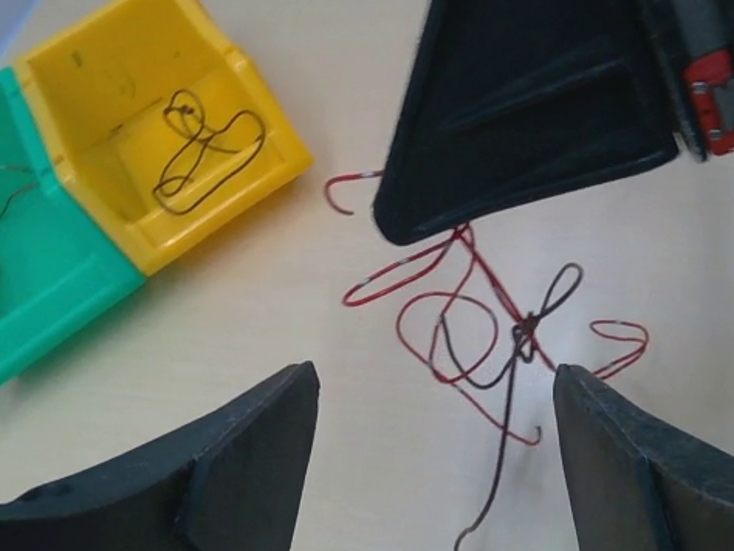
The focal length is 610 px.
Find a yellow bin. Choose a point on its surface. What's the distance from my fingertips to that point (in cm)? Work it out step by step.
Where the fingertips would meet: pixel (434, 376), depth ~ 14.9 cm
Yellow bin: pixel (166, 132), depth ~ 43.4 cm
Ahead = object depth - fingertip depth = 43.4 - 14.9 = 28.5 cm
Right of the fingertips ~ -20.4 cm
Down from the fingertips ~ -14.5 cm
Total distance = sqrt(ahead**2 + right**2 + down**2) = sqrt(28.5**2 + (-20.4)**2 + (-14.5)**2) = 37.9 cm
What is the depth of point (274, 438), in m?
0.118
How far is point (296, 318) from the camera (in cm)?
34.3
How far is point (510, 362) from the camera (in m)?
0.301
